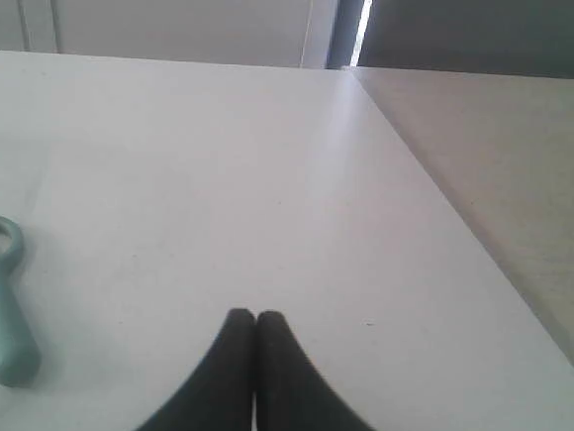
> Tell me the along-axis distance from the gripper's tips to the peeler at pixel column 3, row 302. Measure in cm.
Around 16.9 cm forward.
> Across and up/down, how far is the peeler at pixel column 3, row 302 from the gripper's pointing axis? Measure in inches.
Go 6.2 in left and 3.3 in down.
